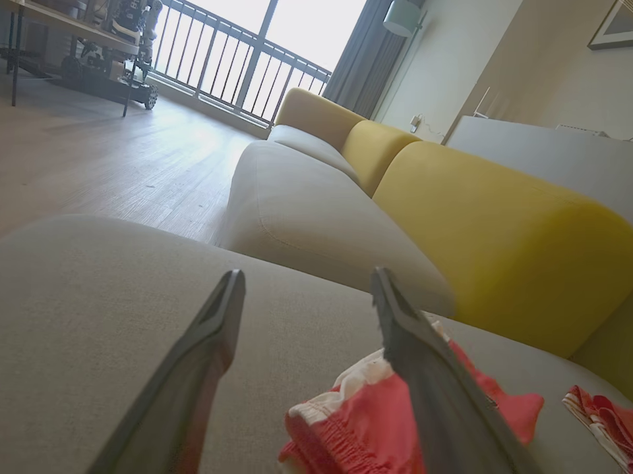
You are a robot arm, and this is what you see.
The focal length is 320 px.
### quick q: pixel (317, 182) under 2 metres from the cam? Return JSON.
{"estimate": true}

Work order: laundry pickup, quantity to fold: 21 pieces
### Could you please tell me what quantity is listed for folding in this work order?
21 pieces

### is pixel (251, 54) further away than 1.6 metres from cam
Return JSON.
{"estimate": true}

### What distance is the garment located at (359, 421) from the camera at? Answer in meters. Return JSON.
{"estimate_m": 0.21}

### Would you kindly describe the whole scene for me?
A gripper with two dark fingers is held over a light grey sofa seat, with crumpled red and white fabric lying near it. The sofa has yellow backrests and curves away towards a bright window with a railing outside. A pale floor, a table and some wheeled equipment can be seen at the upper left.

### Please compare pixel (514, 259) and pixel (349, 103) and say which is nearer to the camera. Return JSON.
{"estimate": "pixel (514, 259)"}

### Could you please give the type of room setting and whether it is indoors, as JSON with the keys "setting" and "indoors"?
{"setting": "living area", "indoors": true}

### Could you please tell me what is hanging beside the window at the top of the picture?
A grey curtain

